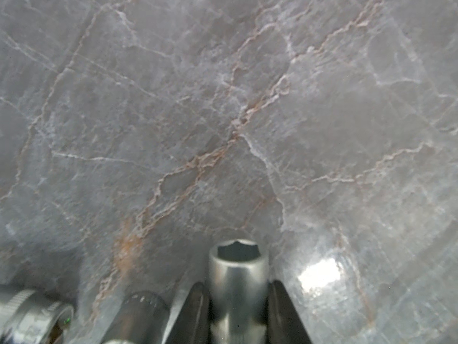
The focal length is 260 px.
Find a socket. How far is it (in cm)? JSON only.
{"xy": [238, 277], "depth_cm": 7.8}
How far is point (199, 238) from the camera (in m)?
0.10
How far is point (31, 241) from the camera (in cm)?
10.0
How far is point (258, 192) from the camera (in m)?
0.10
